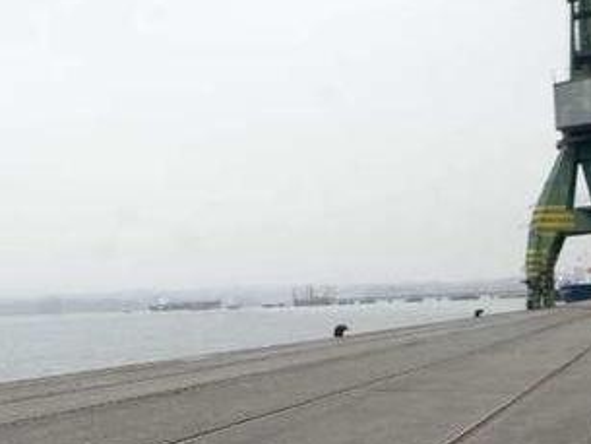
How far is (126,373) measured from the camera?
2843 cm

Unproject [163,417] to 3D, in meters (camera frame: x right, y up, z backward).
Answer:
(-2.61, -3.82, -16.46)

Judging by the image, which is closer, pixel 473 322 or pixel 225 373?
pixel 225 373

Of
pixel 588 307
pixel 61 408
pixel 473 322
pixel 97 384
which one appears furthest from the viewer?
pixel 588 307

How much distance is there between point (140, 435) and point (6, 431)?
2.52 metres

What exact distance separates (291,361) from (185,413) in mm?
14884

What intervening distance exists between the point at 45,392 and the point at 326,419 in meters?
9.51

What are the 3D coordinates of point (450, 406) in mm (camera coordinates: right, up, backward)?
(2908, -3635, -17807)

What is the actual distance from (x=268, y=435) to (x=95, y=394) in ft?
28.4

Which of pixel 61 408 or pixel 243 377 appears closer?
pixel 61 408

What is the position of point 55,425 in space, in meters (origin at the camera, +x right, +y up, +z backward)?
(-4.47, -3.79, -15.34)

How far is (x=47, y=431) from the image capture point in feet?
47.9

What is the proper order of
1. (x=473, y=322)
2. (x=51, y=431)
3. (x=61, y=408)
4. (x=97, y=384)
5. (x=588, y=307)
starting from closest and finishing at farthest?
1. (x=51, y=431)
2. (x=61, y=408)
3. (x=97, y=384)
4. (x=473, y=322)
5. (x=588, y=307)

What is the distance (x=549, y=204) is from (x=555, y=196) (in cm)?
84

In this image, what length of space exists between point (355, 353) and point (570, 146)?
46.1 m

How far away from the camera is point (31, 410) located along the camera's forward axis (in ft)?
58.9

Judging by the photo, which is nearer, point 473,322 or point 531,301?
point 473,322

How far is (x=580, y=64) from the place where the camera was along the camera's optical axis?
7563 cm

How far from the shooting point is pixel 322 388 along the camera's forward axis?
2159 centimetres

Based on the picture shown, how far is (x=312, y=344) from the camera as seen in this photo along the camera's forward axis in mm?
44581

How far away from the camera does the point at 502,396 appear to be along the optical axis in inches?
755

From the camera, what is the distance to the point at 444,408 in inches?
689

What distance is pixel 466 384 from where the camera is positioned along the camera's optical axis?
2180 cm
